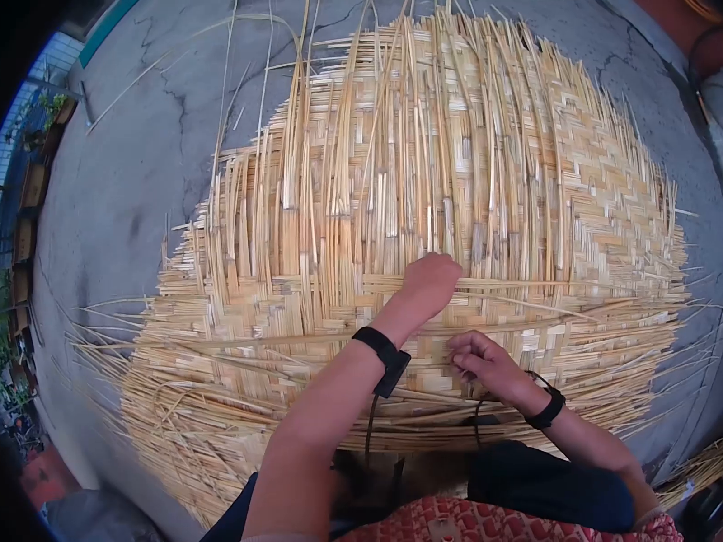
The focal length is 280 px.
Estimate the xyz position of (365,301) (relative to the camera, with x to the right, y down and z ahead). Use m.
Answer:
(0.006, 0.053, 0.483)

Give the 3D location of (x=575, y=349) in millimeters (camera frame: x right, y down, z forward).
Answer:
(448, 163, 441)

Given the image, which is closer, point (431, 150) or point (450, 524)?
point (450, 524)

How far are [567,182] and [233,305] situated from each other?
2.373ft

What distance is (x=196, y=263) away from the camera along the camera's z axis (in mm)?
501

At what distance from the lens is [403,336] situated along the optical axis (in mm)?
319

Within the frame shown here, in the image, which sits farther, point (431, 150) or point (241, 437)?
point (241, 437)

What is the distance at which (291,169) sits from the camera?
47.8cm

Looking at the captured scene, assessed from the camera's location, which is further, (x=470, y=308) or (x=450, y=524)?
(x=470, y=308)

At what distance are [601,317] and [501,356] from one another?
1.136 feet

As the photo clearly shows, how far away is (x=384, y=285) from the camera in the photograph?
47.6cm

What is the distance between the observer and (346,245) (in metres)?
0.475

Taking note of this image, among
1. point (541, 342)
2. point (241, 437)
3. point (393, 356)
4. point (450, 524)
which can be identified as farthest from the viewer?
point (241, 437)

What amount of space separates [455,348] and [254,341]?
37.1cm

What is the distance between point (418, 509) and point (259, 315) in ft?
1.399

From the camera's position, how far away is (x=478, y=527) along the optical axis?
5.98 inches

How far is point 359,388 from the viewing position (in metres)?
0.282

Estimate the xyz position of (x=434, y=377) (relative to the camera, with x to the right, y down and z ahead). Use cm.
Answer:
(13.5, 20.1, 48.6)

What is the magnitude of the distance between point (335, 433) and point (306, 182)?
1.303ft

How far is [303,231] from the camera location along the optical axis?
482 mm

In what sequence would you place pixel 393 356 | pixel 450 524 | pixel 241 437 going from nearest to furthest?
pixel 450 524
pixel 393 356
pixel 241 437

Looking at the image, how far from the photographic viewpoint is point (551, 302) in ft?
1.443

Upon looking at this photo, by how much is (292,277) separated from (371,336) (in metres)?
0.217
